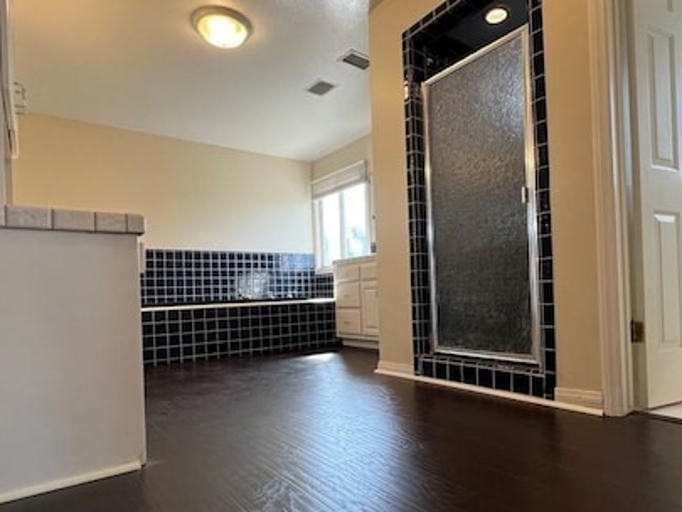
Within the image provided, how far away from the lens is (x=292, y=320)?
4433 mm

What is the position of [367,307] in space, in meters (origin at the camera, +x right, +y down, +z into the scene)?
(0.27, 0.50, 4.14)

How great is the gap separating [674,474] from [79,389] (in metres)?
1.59

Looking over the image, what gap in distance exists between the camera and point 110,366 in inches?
50.6

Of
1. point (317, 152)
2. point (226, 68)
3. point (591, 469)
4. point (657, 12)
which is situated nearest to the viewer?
point (591, 469)

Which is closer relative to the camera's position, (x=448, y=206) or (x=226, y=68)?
(x=448, y=206)

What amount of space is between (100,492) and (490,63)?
2.35 meters

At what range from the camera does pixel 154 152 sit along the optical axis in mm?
4741

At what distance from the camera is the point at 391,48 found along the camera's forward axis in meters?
2.80

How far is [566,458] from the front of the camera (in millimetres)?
1184

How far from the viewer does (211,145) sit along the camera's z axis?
504 centimetres

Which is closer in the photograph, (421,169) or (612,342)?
(612,342)

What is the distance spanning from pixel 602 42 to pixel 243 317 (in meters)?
3.42

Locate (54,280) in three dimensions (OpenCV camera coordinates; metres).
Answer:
(-0.75, 0.07, 1.24)

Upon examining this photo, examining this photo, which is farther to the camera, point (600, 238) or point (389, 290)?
point (389, 290)

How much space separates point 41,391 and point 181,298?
3.65 meters

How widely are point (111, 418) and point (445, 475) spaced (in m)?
0.95

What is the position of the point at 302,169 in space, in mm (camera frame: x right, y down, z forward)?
(-449, -1039, 5622)

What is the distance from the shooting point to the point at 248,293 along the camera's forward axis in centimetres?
512

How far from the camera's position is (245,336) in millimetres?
4154

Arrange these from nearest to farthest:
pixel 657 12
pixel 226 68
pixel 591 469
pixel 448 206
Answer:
pixel 591 469 → pixel 657 12 → pixel 448 206 → pixel 226 68

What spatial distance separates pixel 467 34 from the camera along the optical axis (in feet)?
8.28

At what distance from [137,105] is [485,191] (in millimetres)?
3284
